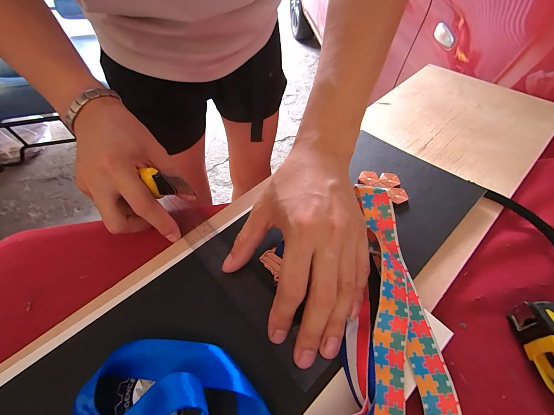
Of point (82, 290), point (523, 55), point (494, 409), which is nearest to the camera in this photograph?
point (494, 409)

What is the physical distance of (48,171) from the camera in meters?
1.396

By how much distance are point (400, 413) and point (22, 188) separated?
1845 millimetres

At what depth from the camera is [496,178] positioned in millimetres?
275

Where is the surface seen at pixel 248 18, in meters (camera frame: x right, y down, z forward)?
(-0.042, -0.280, 0.375)

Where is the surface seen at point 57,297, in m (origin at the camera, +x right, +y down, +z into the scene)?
(-0.192, 0.079, 0.222)

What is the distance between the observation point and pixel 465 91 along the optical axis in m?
0.382

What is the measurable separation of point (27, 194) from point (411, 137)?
1.755m

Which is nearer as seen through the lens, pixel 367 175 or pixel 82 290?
pixel 82 290

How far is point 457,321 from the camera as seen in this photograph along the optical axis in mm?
201

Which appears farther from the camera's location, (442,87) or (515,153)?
(442,87)

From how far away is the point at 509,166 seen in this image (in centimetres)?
28.6

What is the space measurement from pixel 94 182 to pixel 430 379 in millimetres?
302

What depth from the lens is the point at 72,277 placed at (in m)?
0.234

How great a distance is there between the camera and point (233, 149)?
592 mm

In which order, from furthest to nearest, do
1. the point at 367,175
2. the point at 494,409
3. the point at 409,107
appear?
the point at 409,107, the point at 367,175, the point at 494,409

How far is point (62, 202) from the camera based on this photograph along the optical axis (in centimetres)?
126.0

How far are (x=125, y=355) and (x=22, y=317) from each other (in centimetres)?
11.4

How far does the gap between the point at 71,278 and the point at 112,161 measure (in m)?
0.117

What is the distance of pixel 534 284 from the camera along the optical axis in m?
0.214

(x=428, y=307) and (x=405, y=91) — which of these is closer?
(x=428, y=307)

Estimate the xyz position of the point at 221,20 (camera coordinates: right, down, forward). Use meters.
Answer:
(-0.079, -0.270, 0.365)

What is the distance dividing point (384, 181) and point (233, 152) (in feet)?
1.316
